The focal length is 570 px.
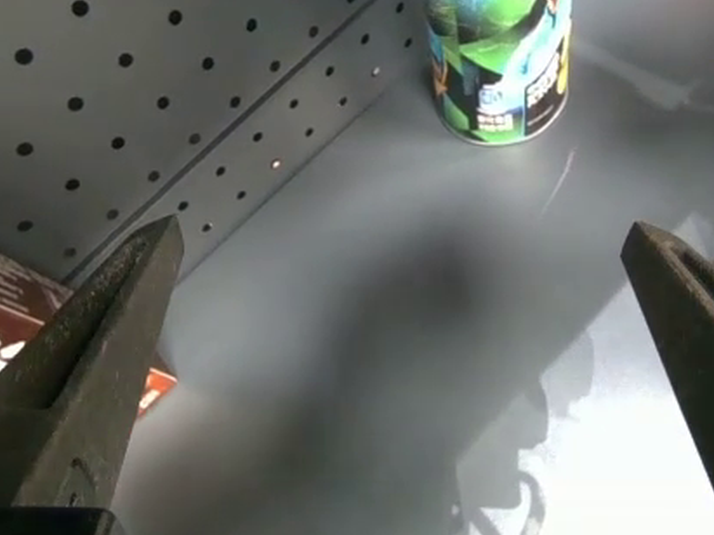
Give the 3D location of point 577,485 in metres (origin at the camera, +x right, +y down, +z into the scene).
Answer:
(0.084, 0.083, 0.213)

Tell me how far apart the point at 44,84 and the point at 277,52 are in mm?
100

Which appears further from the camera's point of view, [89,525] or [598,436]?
[598,436]

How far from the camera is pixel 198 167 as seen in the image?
0.879ft

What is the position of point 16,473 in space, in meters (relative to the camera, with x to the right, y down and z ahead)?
(-0.041, 0.025, 0.067)

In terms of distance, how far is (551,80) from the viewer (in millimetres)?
259

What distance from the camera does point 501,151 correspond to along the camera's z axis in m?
0.28

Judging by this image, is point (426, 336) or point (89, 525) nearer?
point (89, 525)

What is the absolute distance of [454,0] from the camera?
229mm

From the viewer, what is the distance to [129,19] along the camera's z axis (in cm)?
20.5

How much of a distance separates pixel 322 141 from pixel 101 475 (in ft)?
0.81

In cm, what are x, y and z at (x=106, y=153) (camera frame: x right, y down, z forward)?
(-10.4, -4.7, 23.3)

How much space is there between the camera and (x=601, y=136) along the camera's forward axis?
272 millimetres

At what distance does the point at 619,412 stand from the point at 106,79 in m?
0.24

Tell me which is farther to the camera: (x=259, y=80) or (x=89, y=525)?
(x=259, y=80)

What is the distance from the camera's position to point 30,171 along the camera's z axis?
0.21 metres

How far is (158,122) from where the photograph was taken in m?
0.24

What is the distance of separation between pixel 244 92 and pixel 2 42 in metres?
0.10

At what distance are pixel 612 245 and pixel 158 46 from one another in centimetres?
20.6

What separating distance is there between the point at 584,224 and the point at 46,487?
0.776 feet

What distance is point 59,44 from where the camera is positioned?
7.66 inches
